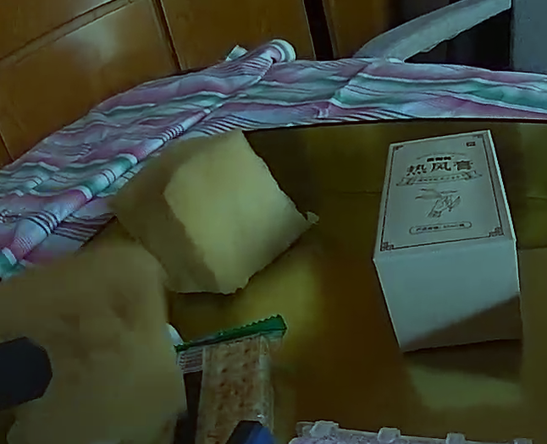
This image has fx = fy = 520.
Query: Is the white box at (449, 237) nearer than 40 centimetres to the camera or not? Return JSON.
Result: {"value": true}
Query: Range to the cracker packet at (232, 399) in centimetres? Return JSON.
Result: {"value_cm": 18.5}
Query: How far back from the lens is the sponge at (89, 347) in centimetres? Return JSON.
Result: {"value_cm": 16.5}
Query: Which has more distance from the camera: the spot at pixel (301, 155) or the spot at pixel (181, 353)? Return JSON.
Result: {"value": "spot at pixel (301, 155)"}
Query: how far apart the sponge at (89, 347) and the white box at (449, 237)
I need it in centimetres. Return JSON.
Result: {"value_cm": 12.7}
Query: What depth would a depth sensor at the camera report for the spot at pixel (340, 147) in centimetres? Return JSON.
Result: {"value_cm": 31.7}
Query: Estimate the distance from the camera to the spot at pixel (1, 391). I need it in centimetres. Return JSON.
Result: {"value_cm": 12.3}
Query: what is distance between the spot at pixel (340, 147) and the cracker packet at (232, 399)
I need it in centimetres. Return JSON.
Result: {"value_cm": 18.1}
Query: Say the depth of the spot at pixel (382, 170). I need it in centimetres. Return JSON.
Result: {"value_cm": 30.7}
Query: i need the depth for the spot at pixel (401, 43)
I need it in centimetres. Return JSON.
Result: {"value_cm": 69.1}
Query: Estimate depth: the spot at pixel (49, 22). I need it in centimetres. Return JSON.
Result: {"value_cm": 78.3}
